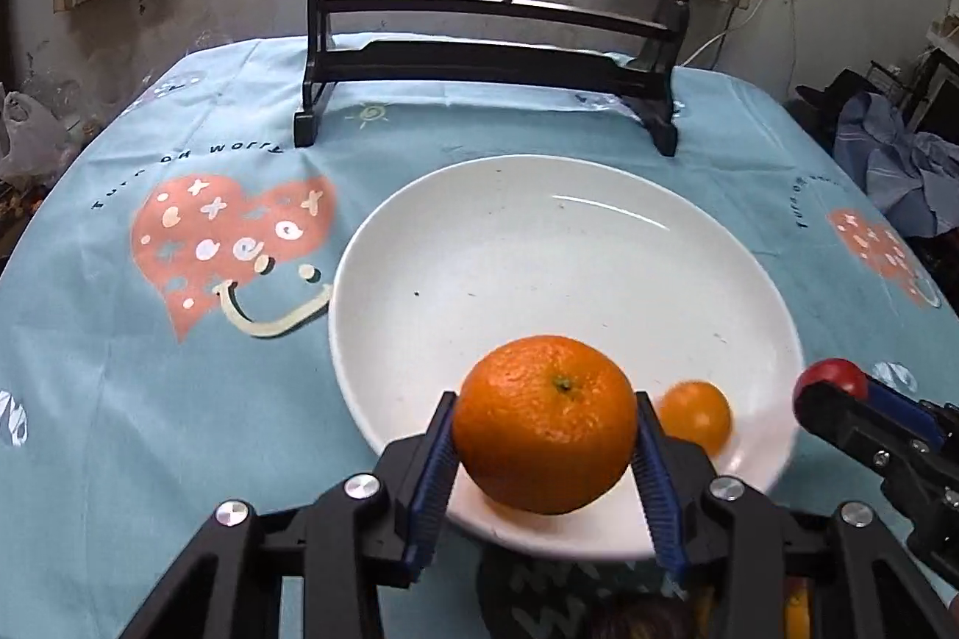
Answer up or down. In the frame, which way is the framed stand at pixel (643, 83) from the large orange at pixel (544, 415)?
up
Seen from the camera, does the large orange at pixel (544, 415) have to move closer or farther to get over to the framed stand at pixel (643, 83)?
farther
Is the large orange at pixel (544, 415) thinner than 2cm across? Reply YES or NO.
NO
